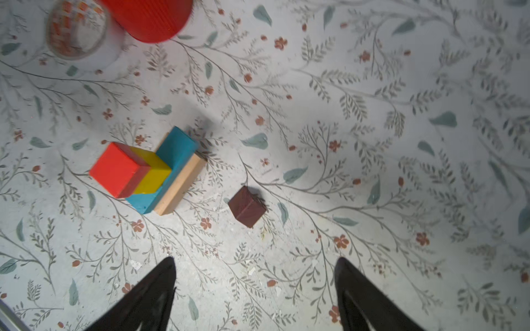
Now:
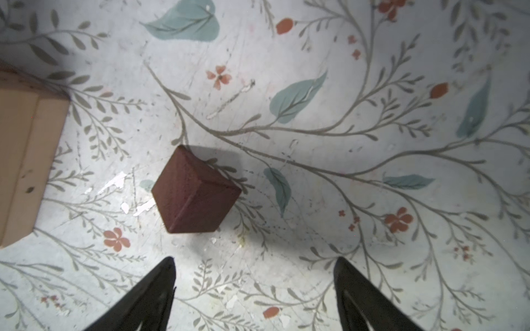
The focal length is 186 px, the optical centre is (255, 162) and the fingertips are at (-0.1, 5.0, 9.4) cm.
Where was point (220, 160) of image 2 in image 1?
[259, 195]
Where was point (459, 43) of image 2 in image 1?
[363, 164]
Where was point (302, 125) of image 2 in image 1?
[296, 186]
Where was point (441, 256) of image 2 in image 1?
[366, 268]
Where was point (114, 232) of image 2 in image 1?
[206, 219]
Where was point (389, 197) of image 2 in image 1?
[336, 227]
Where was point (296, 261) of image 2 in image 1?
[287, 253]
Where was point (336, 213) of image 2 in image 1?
[309, 231]
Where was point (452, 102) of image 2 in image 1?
[363, 187]
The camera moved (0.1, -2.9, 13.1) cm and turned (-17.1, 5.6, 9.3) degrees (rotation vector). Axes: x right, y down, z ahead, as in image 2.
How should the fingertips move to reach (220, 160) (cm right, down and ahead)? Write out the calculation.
Match in image 1: (259, 195)
Lens distortion: small, but non-square pixels can throw off triangulation
Depth ≈ 9.9 cm
Right of the camera = (x - centre x) · depth / focal length = (220 - 255) · 9.9 / 186 = -1.9 cm
Down from the camera = (y - centre y) · depth / focal length = (160 - 162) · 9.9 / 186 = -0.1 cm
From the fingertips = (right, down, depth) - fingertips = (-1.9, -0.1, 9.9) - (-0.1, 5.0, 9.4) = (-1.8, -5.1, 0.5) cm
Would the fingertips close on that exact spot? no
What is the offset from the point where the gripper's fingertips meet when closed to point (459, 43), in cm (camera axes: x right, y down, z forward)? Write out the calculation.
Match in image 1: (363, 164)
Lens distortion: small
With the camera's turn undone = (363, 164) rotated by (17.1, -5.6, -9.3) degrees = (339, 92)
Shift in x = 339 - 459 = -120 px
Pixels from centre = 339 - 255 = 84 px
Depth = (focal length · move right - pixels from centre · move ahead) / shift = (186 · 0.1 - 84 · 13.1) / (-120) = (18.6 - 1100.4) / (-120) = -1081.8 / (-120) = 9.0 cm
Right of the camera ≈ 9.9 cm
Down from the camera ≈ -5.4 cm
From the fingertips = (right, down, depth) - fingertips = (9.9, -5.4, 9.0) - (-0.1, 5.0, 9.4) = (10.0, -10.4, -0.4) cm
Would the fingertips close on that exact spot? no
